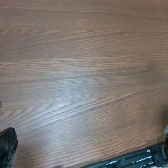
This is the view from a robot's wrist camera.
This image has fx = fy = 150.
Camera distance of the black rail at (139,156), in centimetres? That's 50.1 centimetres.
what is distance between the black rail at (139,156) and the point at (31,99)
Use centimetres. Just about 40.3 centimetres.
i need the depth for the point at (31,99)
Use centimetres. It's roughly 48.9 centimetres from the lens.
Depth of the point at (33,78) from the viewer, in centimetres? Around 50.9 centimetres.
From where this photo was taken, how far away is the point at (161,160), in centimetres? 50.9 centimetres or so.
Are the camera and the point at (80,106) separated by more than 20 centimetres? Yep
